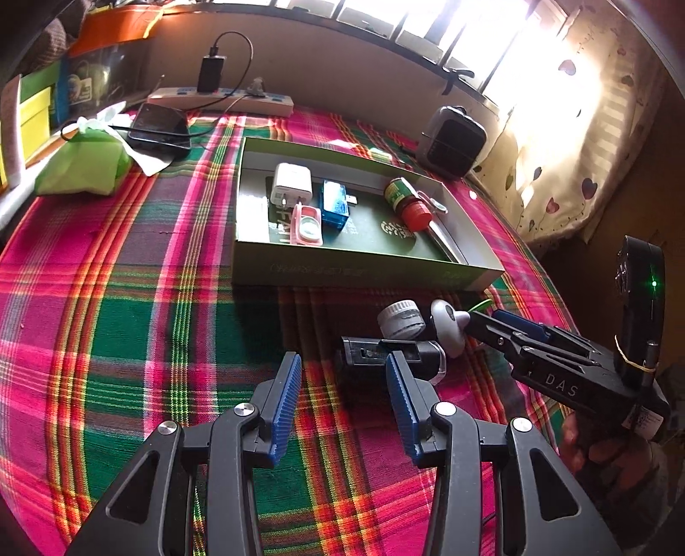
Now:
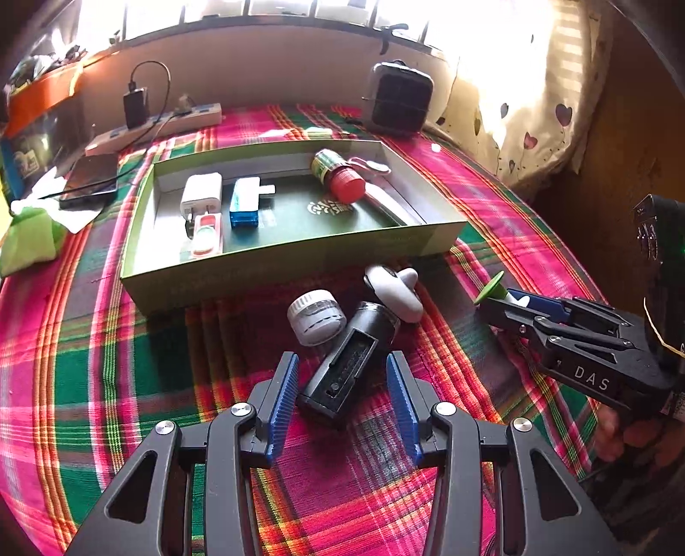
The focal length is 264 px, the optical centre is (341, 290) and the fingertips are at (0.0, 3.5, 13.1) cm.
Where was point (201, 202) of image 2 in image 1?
[295, 192]
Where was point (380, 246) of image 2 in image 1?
[444, 276]
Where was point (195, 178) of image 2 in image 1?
[285, 166]
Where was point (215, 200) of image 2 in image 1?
[308, 194]
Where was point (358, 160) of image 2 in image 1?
[423, 195]
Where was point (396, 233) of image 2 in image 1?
[459, 269]
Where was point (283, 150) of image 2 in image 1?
[364, 167]
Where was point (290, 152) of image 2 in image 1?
[369, 171]
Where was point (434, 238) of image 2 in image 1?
[479, 279]
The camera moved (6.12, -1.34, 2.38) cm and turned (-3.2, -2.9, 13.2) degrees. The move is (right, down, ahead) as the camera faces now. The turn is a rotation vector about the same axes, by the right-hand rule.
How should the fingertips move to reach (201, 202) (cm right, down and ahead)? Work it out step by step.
Match in image 1: (295, 192)
Lens distortion: too large to triangulate
Depth by eye ≈ 17.3 cm
Right of the camera ≈ -10.6 cm
Down from the camera ≈ -6.7 cm
Offset = (right, down, depth) − fingertips = (-10.6, -6.7, 17.3) − (0.0, 3.5, 13.1) = (-10.6, -10.2, 4.2) cm
Between the fingers? no
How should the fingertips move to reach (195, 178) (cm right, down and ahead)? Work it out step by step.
Match in image 1: (285, 166)
Lens distortion: too large to triangulate
Depth by eye ≈ 18.4 cm
Right of the camera ≈ -12.4 cm
Down from the camera ≈ -9.5 cm
Offset = (right, down, depth) − fingertips = (-12.4, -9.5, 18.4) − (0.0, 3.5, 13.1) = (-12.4, -13.0, 5.3) cm
Between the fingers? no
